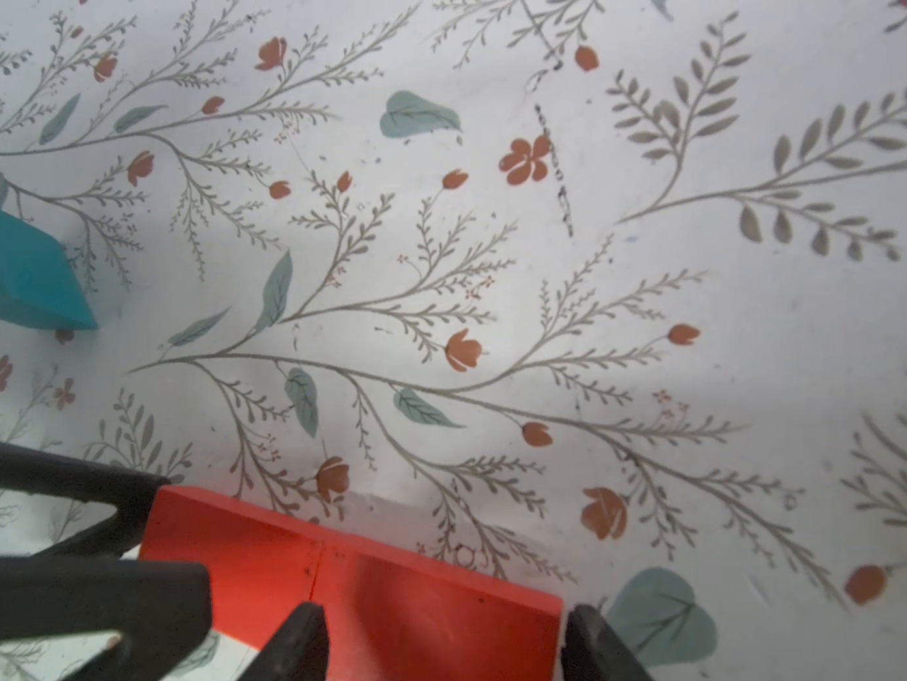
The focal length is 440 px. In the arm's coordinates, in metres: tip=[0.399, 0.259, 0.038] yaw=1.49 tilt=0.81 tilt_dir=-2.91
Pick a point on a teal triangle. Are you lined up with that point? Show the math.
Teal triangle: pixel (17, 271)
Going straight down, the gripper lands at: (453, 628)
Gap right in the picture: about -0.169 m
Gap up in the picture: about 0.105 m
Picture right, in the arm's axes = (cos(yaw), sin(yaw)) = (cos(1.49), sin(1.49)) = (0.081, 0.997)
Picture up, in the arm's axes = (-sin(yaw), cos(yaw)) = (-0.997, 0.081)
Move = gap right * picture right + gap up * picture up = -0.169 * (0.081, 0.997) + 0.105 * (-0.997, 0.081) = (-0.118, -0.160) m
Target = tip + move = (0.399, 0.259) + (-0.118, -0.160) = (0.281, 0.099) m
Distance to move = sqrt((-0.118)^2 + (-0.160)^2) = 0.199 m
Lined up (within 0.02 m)? 0.199 >= 0.02, so no
